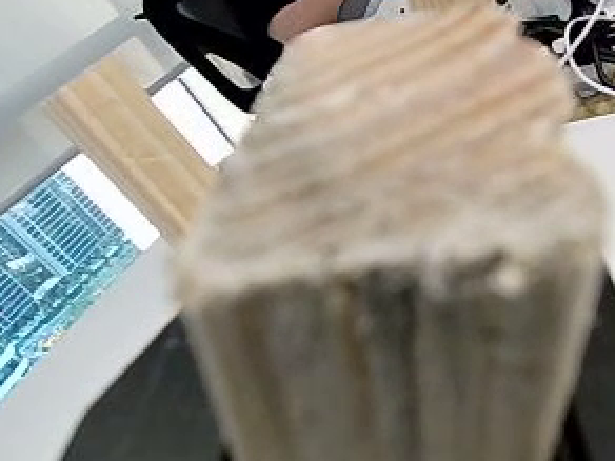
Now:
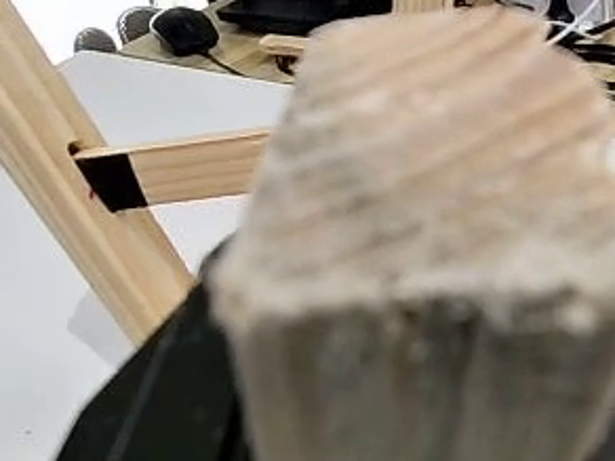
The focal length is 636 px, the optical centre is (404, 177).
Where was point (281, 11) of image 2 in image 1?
hidden
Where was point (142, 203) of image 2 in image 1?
hidden
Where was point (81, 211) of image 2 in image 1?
hidden
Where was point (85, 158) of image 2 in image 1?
hidden
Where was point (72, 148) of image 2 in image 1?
hidden
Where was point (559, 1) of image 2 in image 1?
out of view
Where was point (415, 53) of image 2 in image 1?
moved
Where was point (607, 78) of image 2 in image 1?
out of view
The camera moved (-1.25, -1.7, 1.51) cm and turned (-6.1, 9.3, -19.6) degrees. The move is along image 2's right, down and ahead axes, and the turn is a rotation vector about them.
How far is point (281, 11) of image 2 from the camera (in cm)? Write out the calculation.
Match in image 1: hidden, so can't triangulate
Depth ≈ 69.4 cm
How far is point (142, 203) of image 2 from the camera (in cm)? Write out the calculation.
Match in image 1: hidden, so can't triangulate
Depth ≈ 18.7 cm
